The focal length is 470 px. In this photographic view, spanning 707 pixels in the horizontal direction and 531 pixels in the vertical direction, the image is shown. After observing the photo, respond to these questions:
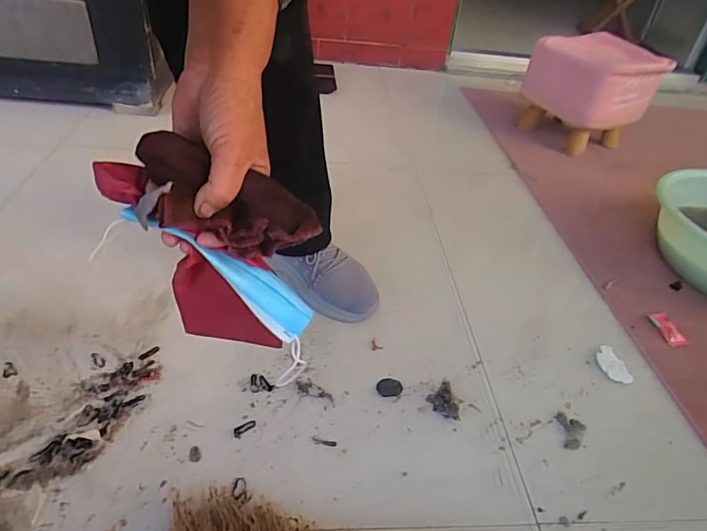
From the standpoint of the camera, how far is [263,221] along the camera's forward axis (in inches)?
13.84

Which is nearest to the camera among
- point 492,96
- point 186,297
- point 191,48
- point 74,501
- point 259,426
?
point 191,48

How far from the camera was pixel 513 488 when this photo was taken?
0.53 meters

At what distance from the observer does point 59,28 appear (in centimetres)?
105.4

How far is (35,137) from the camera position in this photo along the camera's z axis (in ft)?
3.74

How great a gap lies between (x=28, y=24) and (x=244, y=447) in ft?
3.57

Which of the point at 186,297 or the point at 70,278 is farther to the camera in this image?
the point at 70,278

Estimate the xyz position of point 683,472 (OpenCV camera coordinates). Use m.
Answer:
(0.405, 0.254, 0.574)

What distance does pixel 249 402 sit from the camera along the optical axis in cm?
58.3

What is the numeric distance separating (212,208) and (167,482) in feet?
1.07

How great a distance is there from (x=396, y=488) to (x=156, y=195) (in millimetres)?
400

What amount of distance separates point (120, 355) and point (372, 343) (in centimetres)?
33.9

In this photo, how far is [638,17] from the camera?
221.2 cm

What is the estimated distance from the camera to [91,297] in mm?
692

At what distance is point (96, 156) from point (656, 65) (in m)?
1.33

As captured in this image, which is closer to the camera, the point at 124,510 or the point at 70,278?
the point at 124,510

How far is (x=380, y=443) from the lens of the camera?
0.56 meters

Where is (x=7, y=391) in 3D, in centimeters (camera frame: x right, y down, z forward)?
(-41.5, 15.1, 56.0)

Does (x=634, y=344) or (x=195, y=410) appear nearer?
(x=195, y=410)

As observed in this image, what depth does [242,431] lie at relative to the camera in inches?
21.72

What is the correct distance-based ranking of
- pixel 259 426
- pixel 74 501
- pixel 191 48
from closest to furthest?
pixel 191 48 < pixel 74 501 < pixel 259 426

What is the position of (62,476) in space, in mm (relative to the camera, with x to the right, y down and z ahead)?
(-303, 220, 488)

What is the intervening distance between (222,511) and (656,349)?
0.65 m
